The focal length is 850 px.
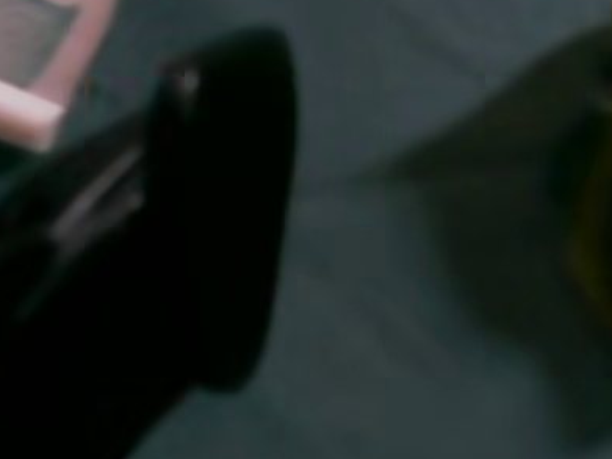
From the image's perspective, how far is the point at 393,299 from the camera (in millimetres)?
268

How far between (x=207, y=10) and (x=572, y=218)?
5.49 inches

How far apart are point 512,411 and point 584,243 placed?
0.059 metres

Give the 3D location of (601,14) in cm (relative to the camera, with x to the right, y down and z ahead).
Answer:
(10.9, -8.0, 29.8)

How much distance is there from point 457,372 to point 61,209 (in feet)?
0.651

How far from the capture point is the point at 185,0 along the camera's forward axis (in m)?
0.290

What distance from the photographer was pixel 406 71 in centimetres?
28.8

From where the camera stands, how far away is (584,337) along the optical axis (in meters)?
0.266

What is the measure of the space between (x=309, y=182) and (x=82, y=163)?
18.9 cm

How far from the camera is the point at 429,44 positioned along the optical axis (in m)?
0.291

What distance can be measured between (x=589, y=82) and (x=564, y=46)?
1.6 centimetres

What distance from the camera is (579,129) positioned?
0.936 feet

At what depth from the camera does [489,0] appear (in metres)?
0.297

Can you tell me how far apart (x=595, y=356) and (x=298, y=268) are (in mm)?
98

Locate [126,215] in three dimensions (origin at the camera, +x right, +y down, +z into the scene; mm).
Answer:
(-16, -2, 84)

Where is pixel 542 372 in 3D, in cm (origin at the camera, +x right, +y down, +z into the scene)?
(7.4, 4.5, 26.4)

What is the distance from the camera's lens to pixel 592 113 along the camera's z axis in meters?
0.287

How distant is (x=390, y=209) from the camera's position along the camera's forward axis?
275 millimetres
